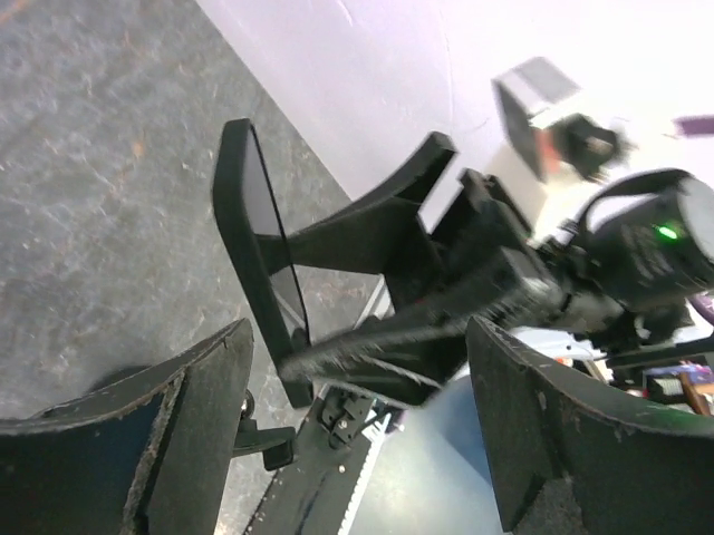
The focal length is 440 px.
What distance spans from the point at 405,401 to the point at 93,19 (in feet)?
1.896

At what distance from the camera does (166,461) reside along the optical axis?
8.7cm

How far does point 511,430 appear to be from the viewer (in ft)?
0.327

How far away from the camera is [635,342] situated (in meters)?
0.276

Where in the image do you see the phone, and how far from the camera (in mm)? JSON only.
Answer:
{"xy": [253, 223], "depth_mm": 160}

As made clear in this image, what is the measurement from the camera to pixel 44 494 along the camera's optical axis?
0.057m

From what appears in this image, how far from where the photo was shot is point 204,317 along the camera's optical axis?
49.5 cm

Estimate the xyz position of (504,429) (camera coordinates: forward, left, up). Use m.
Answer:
(0.104, -0.034, -0.039)

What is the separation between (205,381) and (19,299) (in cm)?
37.1

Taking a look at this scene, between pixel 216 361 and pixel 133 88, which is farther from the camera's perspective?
pixel 133 88

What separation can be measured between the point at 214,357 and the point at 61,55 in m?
0.528

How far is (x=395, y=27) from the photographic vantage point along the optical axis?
0.626m

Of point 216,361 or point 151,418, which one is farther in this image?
point 216,361

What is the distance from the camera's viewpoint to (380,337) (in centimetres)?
19.9

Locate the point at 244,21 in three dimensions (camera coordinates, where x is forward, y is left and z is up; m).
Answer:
(0.687, 0.188, 0.392)

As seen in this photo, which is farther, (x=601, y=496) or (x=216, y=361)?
(x=216, y=361)

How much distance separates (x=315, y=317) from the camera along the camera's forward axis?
2.031 feet
